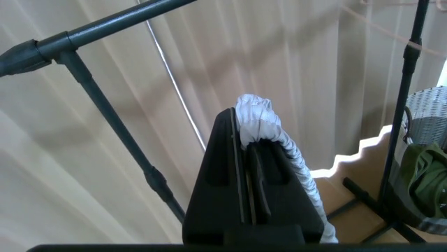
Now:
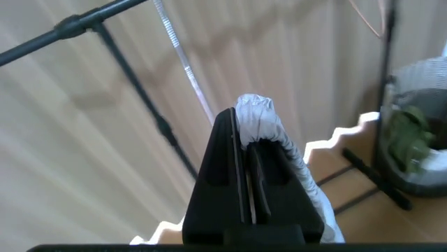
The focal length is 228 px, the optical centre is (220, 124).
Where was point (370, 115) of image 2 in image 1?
[370, 141]
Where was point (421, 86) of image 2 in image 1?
[427, 115]
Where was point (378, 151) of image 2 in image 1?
[388, 185]
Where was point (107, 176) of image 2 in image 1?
[81, 224]
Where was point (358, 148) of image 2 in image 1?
[360, 178]
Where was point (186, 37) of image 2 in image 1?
[181, 63]
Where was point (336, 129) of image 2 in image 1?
[336, 156]
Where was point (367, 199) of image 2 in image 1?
[377, 237]
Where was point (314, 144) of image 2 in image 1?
[314, 173]
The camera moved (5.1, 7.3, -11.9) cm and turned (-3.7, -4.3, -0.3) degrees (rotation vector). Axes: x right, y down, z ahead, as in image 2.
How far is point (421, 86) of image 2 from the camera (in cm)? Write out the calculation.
In image 1: (427, 115)
Lens distortion: small
Corrected for the turn = (427, 115) rotated by (3.7, 4.3, 0.3) degrees = (462, 100)
Disparity in x = 462 − 421 = 41 px
Pixels from centre = 462 − 220 = 242 px
Depth = (focal length × move right − pixels from centre × move ahead) ÷ disparity = (228 × 5.1 − 242 × (-11.9)) ÷ 41 = (1162.8 − (-2879.8)) ÷ 41 = 4042.6 ÷ 41 = 98.6 cm
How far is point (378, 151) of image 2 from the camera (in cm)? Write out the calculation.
In image 1: (388, 185)
Lens distortion: small
Corrected for the turn = (388, 185) rotated by (3.7, 4.3, 0.3) degrees = (413, 174)
Disparity in x = 413 − 378 = 35 px
Pixels from centre = 413 − 220 = 193 px
Depth = (focal length × move right − pixels from centre × move ahead) ÷ disparity = (228 × 5.1 − 193 × (-11.9)) ÷ 35 = (1162.8 − (-2296.7)) ÷ 35 = 3459.5 ÷ 35 = 98.8 cm
